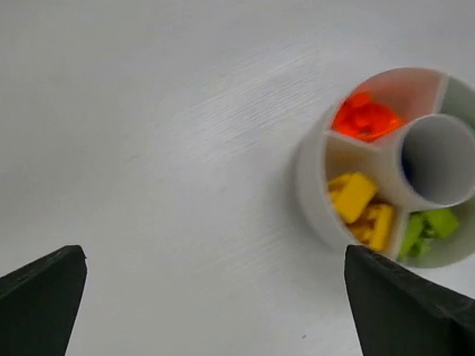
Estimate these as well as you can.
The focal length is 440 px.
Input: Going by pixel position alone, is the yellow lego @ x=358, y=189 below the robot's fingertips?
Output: no
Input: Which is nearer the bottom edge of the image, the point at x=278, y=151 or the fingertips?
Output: the fingertips
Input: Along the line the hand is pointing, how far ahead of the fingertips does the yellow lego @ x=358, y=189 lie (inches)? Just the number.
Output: 4.8
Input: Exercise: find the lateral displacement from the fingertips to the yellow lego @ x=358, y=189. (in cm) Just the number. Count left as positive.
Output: -9.8
